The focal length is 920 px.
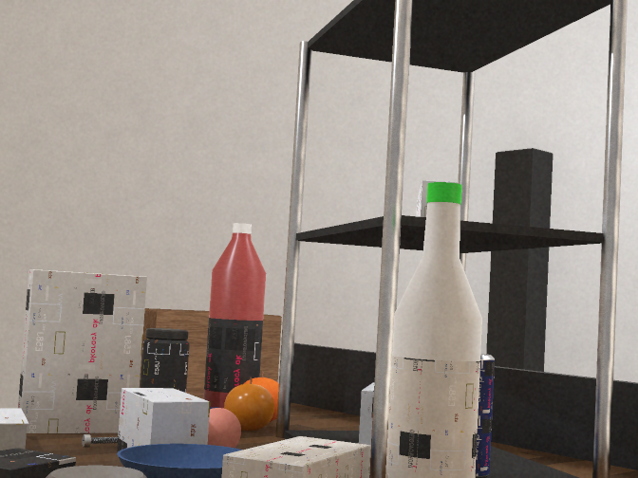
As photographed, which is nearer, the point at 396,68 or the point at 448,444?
the point at 448,444

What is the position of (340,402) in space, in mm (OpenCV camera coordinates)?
(38, 287, 1611)

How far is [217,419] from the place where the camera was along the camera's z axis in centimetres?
109.3

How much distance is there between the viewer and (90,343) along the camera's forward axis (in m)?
1.232

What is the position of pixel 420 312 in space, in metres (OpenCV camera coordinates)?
(0.084, 0.061, 0.764)

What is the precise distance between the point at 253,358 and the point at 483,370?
0.561 metres

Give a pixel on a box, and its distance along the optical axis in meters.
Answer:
(80, 350), 1.226 meters

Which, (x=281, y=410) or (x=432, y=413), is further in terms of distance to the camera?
(x=281, y=410)

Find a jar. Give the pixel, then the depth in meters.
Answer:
(165, 358), 1.394 meters

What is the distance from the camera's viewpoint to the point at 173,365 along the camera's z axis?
139.7cm

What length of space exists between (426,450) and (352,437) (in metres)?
0.509

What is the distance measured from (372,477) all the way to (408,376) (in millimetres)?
197

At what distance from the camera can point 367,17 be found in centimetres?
115.4

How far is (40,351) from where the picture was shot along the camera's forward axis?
1207mm

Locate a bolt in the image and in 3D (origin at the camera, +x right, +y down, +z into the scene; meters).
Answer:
(98,440), at (-0.268, 0.245, 1.126)

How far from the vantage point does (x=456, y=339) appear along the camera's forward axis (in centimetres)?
75.7

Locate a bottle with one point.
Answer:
[234,318]

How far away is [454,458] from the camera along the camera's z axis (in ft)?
2.467

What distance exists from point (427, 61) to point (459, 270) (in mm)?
630

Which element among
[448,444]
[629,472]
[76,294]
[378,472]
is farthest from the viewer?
[76,294]

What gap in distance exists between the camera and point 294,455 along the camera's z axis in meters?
0.728
